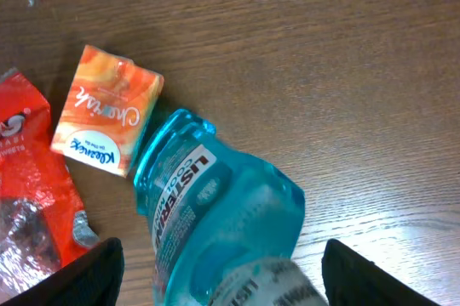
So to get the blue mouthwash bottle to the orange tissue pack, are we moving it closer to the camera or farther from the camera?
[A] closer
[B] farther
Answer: [B]
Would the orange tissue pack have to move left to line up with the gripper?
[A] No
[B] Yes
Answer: [A]
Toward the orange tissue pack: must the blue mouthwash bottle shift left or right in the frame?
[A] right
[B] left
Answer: [B]
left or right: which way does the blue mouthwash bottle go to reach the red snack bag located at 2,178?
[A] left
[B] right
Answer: [A]
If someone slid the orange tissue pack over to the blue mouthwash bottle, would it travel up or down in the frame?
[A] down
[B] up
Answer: [A]
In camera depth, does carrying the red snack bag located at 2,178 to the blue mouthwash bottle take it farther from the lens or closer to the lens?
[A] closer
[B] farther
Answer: [A]
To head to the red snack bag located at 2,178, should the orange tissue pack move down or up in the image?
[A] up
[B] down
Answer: [B]
